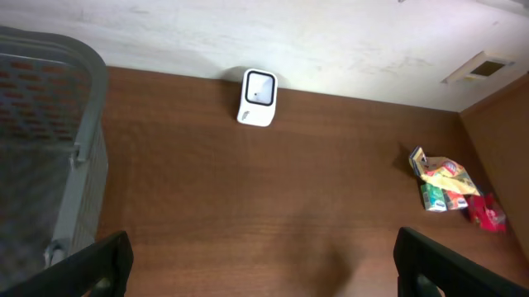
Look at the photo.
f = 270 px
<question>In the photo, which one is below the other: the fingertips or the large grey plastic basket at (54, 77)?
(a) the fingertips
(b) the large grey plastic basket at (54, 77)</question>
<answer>a</answer>
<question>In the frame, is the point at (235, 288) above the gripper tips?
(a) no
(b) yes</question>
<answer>a</answer>
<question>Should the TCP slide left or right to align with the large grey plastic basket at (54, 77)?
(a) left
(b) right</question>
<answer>a</answer>
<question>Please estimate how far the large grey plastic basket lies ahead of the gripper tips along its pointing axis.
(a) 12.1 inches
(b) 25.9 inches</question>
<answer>a</answer>
